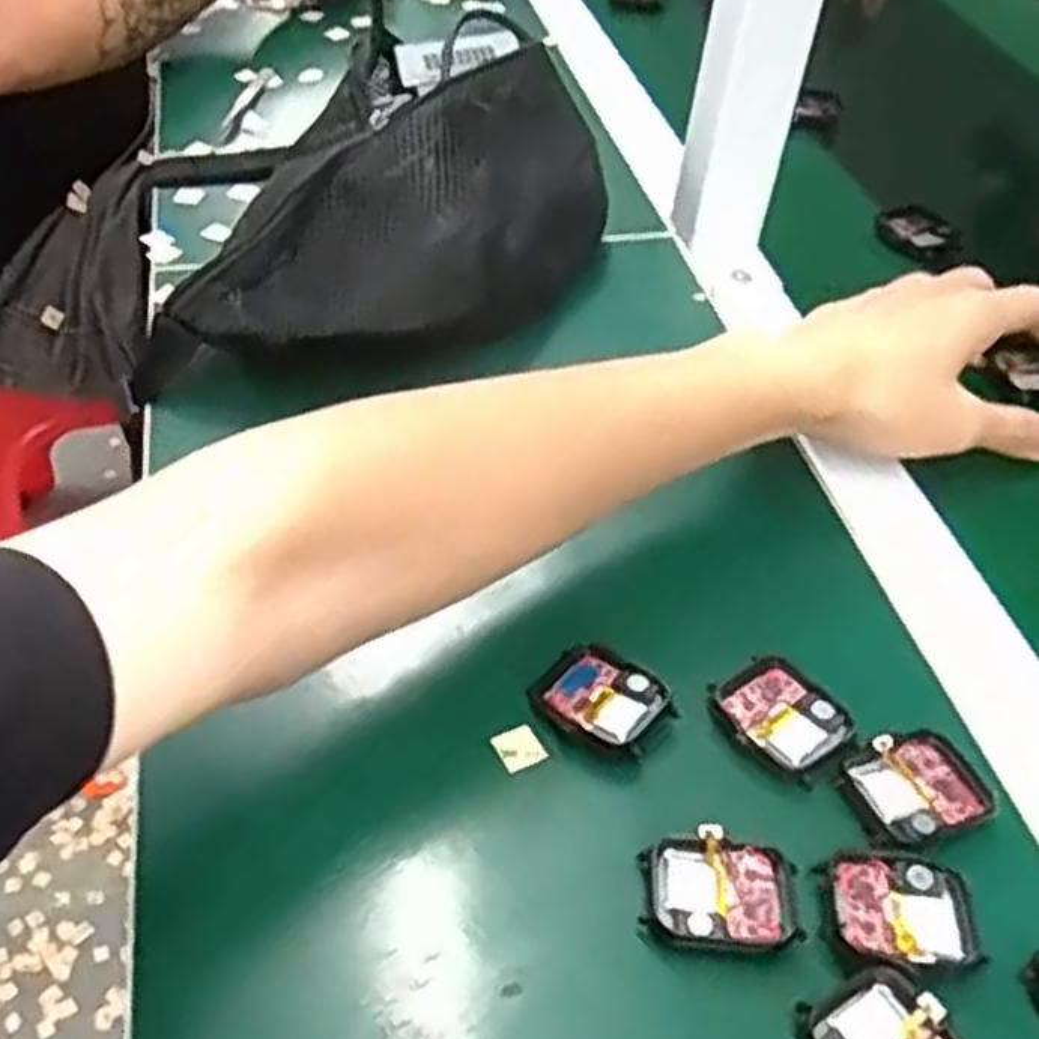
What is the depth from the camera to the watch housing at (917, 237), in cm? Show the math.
Opposite edges: (876, 215), (956, 259)
True span across the line of sight ≈ 5.3 cm
Apparent span = √((956 - 876)² + (259 - 215)²) = 91 px
Focal length ≈ 1120 px
Distance = focal length × true span / apparent span = 1120 × 5.3 / 91 = 65.2 cm
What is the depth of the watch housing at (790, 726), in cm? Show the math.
Opposite edges: (710, 686), (819, 770)
True span across the line of sight ≈ 4.9 cm
Apparent span = √((819 - 710)² + (770 - 686)²) = 138 px
Distance = focal length × true span / apparent span = 1120 × 4.9 / 138 = 39.8 cm
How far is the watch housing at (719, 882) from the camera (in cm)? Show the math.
Opposite edges: (644, 892), (794, 892)
True span across the line of sight ≈ 4.7 cm
Apparent span = 794 - 644 = 150 px
Distance = focal length × true span / apparent span = 1120 × 4.7 / 150 = 35.1 cm
